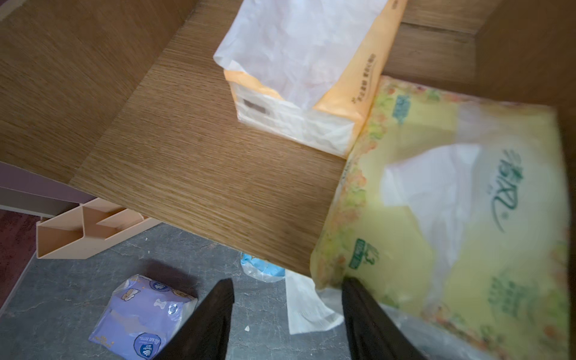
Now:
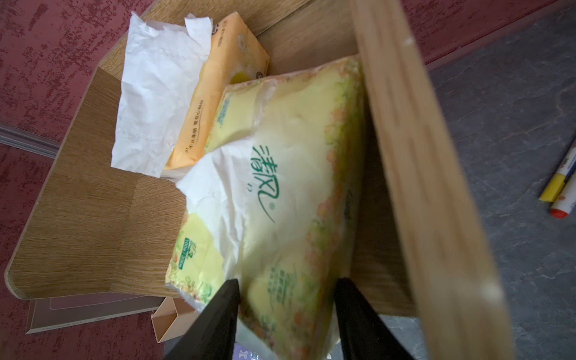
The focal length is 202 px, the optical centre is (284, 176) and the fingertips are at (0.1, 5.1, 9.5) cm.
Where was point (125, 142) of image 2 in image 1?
[257, 38]
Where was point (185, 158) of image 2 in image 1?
[349, 108]
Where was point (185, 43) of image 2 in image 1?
out of view
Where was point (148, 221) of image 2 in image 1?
[167, 128]
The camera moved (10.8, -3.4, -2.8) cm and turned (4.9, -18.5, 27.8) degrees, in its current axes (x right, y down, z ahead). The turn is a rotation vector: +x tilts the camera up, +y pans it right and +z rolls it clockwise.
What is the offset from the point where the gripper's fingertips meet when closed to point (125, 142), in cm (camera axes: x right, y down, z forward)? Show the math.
In image 1: (257, 38)
Lens distortion: small
Corrected for the turn = (257, 38) rotated by (-4.9, 18.5, -27.8) degrees = (267, 77)
Disparity in x = 267 − 125 = 142 px
Pixels from centre = 267 − 284 = -17 px
Depth = (focal length × move right − pixels from centre × move ahead) / disparity = (202 × 10.8 − (-17) × (-2.8)) / 142 = (2181.6 − 47.6) / 142 = 2134 / 142 = 15.0 cm
Right of the camera ≈ -11.8 cm
Down from the camera ≈ -2.3 cm
Offset = (right, down, depth) − fingertips = (-11.8, -2.3, 15.0) − (0.1, 5.1, 9.5) = (-11.9, -7.4, 5.5) cm
Would closing now pinch that exact spot? no
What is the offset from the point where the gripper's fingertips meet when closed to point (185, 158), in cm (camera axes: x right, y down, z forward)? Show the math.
In image 1: (349, 108)
Lens distortion: small
Corrected for the turn = (349, 108) rotated by (-4.9, 18.5, -27.8) degrees = (383, 77)
Disparity in x = 383 − 185 = 198 px
Pixels from centre = 383 − 284 = 99 px
Depth = (focal length × move right − pixels from centre × move ahead) / disparity = (202 × 10.8 − 99 × (-2.8)) / 198 = (2181.6 − (-277.2)) / 198 = 2458.8 / 198 = 12.4 cm
Right of the camera = (x − centre x) × depth / focal length = (185 − 284) × 12.4 / 202 = -6.1 cm
Down from the camera = (y − centre y) × depth / focal length = (158 − 176) × 12.4 / 202 = -1.1 cm
Offset = (right, down, depth) − fingertips = (-6.1, -1.1, 12.4) − (0.1, 5.1, 9.5) = (-6.2, -6.2, 2.9) cm
Would closing now pinch that exact spot? no
